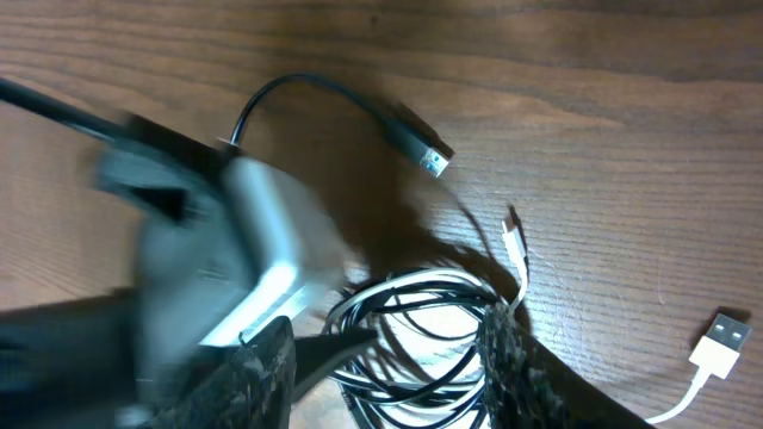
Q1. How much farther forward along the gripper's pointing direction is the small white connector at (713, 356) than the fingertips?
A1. Looks like 6.4 centimetres.

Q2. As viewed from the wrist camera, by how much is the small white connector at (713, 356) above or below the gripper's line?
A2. Target offset 6.5 centimetres down.

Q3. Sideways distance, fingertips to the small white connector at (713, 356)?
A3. From here, 15.7 centimetres right.

